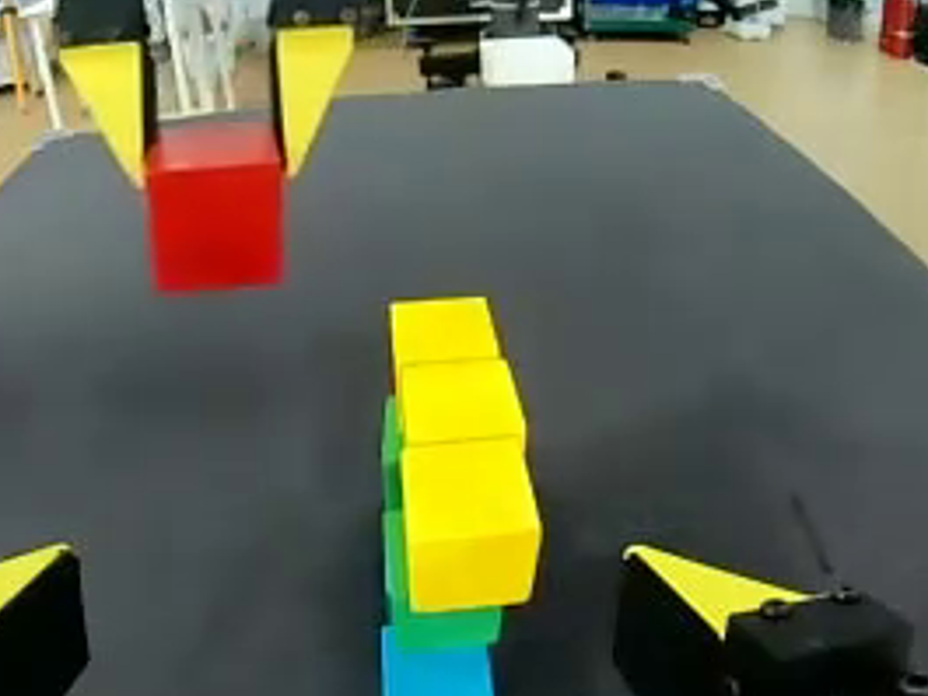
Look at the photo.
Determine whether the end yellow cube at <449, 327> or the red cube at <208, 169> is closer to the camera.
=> The red cube
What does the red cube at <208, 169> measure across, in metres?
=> Approximately 0.030 metres
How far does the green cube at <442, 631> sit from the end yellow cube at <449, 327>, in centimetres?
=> Approximately 8.9 centimetres
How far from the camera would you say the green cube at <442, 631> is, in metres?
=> Approximately 0.186 metres
